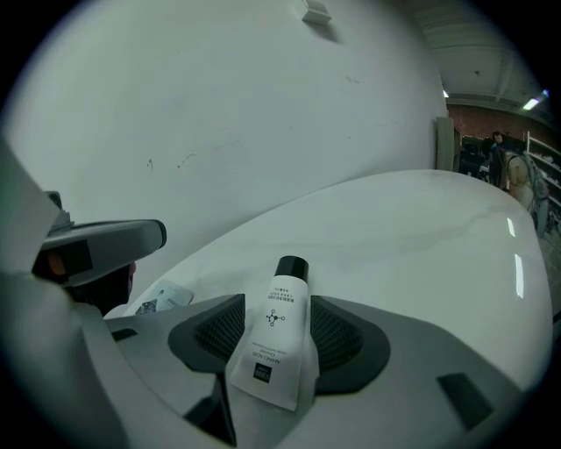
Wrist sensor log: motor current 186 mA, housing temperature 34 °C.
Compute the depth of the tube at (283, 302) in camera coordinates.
I'd say 10 centimetres.
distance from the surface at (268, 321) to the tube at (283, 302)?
It comes to 2 centimetres.
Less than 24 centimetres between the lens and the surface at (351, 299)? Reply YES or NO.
YES
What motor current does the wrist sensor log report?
The reported motor current is 186 mA.
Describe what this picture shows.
A wide-angle view from a gripper shows its grey jaws around a white tube with a black cap, over a glossy white table beside a pale wall, with a cluttered area in the background at right.
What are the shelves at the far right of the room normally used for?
Storing things
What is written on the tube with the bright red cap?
The tube's cap is black, not red.
